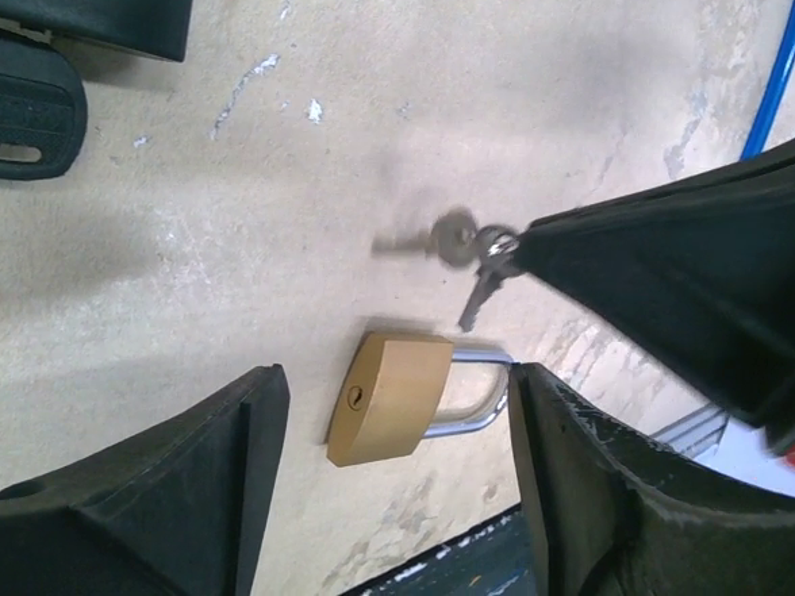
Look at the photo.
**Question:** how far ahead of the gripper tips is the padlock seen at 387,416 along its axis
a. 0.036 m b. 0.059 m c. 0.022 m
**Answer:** a.

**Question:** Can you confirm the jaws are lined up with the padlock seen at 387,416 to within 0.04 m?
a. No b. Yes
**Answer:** a.

